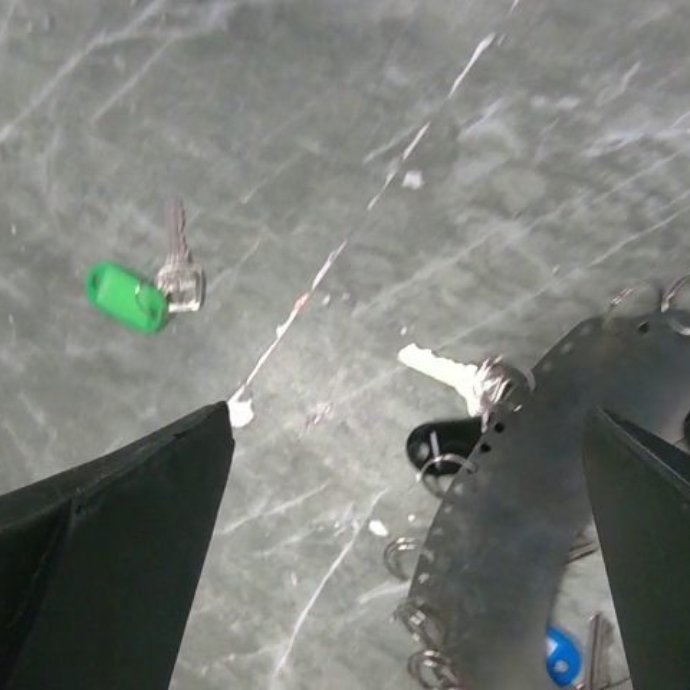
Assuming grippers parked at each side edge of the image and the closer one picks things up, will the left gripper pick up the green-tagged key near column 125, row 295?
yes
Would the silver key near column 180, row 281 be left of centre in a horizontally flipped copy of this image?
no
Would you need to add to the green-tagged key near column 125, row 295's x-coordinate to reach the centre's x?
yes
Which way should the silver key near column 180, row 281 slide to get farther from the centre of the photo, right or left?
left
